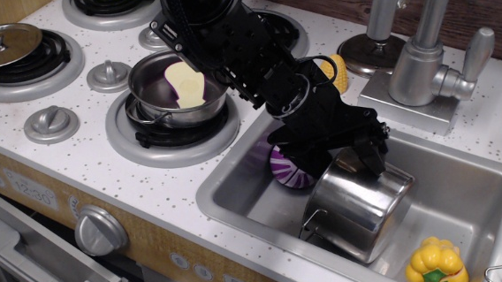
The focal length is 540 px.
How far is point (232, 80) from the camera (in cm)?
37.1
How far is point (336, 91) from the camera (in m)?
0.442
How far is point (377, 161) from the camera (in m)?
0.438
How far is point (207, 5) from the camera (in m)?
0.284
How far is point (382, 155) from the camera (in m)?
0.457
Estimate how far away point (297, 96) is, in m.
0.402
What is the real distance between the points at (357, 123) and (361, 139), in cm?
1.6
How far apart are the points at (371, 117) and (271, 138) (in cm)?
9.4
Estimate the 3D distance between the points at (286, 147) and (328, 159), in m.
0.051
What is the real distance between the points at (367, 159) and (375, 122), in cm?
3.8
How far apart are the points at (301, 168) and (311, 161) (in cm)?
1.1
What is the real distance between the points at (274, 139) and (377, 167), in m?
0.090
